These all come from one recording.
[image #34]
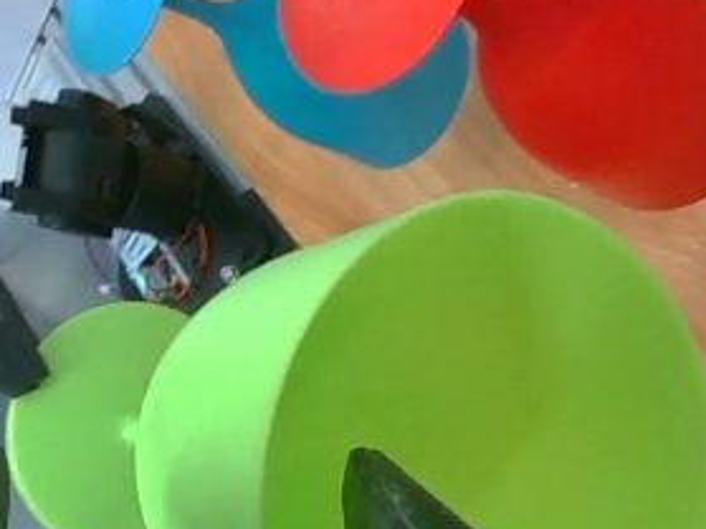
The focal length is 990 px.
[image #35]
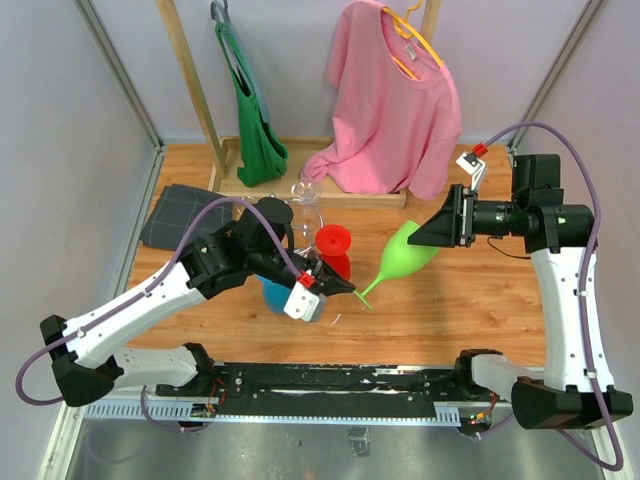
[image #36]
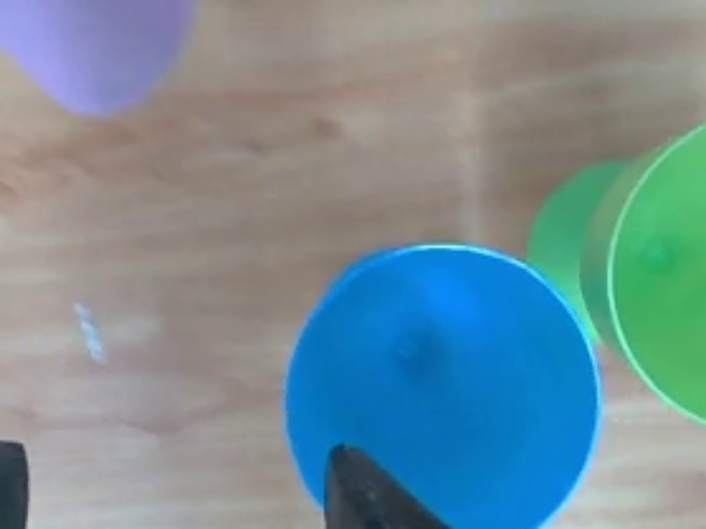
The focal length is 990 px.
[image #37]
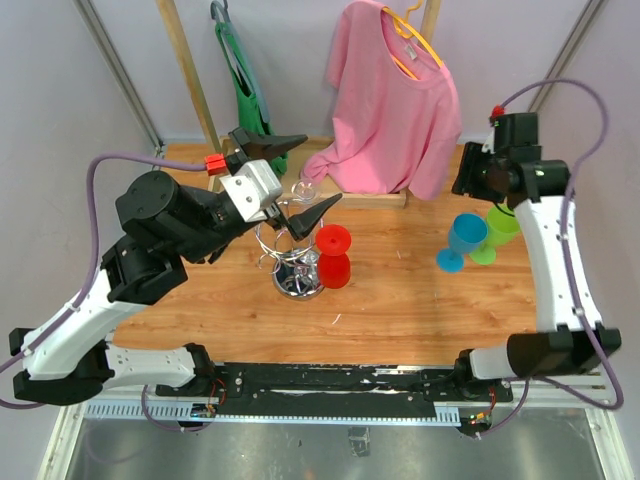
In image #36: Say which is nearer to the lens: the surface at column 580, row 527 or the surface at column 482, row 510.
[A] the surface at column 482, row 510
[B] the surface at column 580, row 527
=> A
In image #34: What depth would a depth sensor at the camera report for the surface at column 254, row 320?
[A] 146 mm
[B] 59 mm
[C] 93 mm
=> A
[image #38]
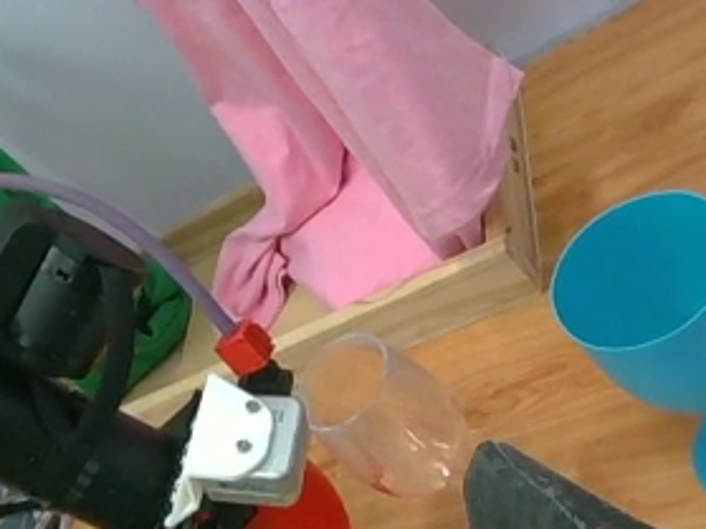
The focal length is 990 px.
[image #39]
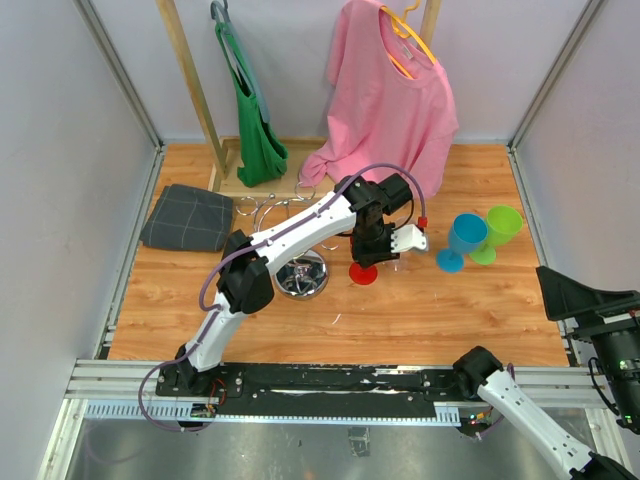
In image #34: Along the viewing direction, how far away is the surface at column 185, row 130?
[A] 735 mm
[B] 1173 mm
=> A
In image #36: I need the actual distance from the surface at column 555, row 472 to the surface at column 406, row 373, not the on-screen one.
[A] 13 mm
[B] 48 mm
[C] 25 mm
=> B
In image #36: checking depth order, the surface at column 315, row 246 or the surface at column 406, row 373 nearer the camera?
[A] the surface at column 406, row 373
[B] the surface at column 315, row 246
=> A
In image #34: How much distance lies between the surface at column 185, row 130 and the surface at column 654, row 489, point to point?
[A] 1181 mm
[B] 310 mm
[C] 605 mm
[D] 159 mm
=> C
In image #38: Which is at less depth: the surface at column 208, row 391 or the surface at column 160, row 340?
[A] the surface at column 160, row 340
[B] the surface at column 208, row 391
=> B
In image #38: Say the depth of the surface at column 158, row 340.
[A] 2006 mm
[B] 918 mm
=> B
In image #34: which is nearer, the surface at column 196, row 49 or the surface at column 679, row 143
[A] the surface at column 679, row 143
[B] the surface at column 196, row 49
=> A
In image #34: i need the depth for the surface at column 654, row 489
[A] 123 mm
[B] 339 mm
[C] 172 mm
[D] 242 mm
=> C
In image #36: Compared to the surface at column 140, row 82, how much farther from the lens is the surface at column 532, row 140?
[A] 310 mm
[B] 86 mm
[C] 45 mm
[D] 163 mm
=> D
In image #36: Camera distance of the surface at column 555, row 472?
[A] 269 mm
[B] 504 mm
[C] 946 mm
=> A
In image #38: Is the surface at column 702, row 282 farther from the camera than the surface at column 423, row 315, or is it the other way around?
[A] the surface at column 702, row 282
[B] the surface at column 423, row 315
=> B
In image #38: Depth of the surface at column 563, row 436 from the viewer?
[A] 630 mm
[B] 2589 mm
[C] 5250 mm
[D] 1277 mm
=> A
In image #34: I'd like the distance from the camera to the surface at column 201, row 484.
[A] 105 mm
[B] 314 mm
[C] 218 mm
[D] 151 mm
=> D
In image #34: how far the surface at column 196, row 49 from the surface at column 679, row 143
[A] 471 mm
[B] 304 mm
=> A
